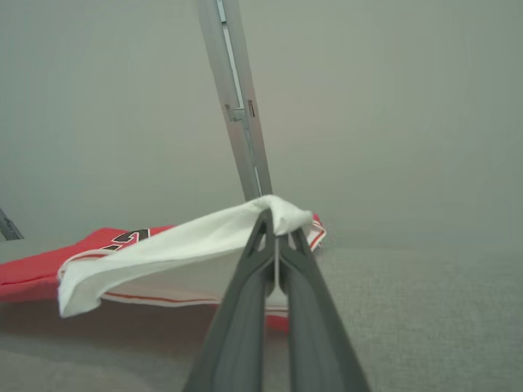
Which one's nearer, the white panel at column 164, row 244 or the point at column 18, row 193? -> white panel at column 164, row 244
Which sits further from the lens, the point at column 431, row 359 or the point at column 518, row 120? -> point at column 518, row 120
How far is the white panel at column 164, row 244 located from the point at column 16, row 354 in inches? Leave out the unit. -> 9.5
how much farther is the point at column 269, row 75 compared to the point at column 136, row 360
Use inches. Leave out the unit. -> 11.3
